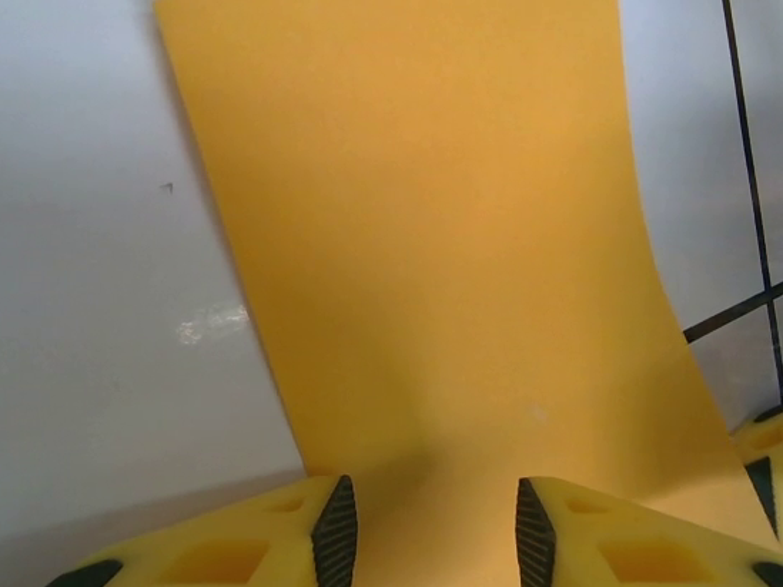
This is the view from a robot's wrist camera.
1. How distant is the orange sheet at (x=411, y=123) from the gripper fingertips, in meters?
0.066
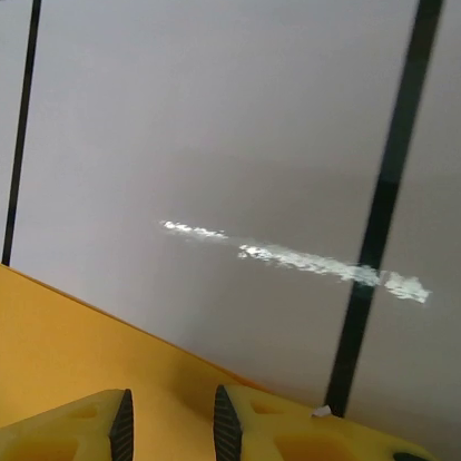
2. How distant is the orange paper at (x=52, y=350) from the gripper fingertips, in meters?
0.045
